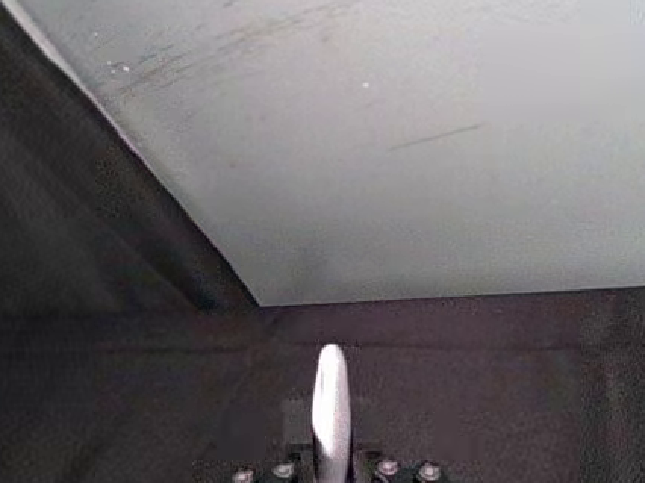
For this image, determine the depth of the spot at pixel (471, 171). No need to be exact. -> 28 inches.
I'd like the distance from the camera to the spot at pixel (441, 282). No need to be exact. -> 35 inches.
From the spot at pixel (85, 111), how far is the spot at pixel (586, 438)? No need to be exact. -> 30 inches.
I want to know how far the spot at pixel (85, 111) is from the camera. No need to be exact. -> 33 inches.
